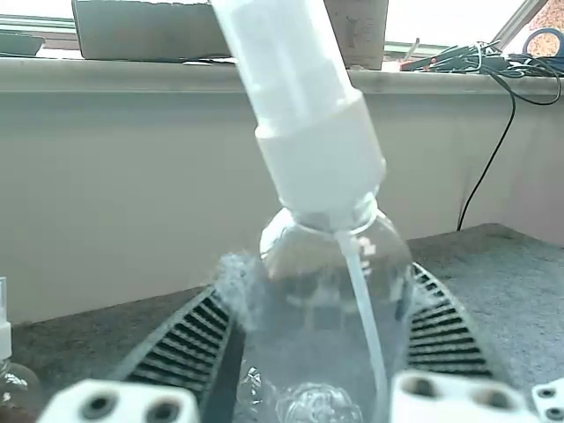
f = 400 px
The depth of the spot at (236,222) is 494 millimeters.
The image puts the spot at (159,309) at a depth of 455 millimeters.
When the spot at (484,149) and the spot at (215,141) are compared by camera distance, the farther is the spot at (484,149).
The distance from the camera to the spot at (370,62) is 549 millimeters.
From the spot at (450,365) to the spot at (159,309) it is 418 millimeters.
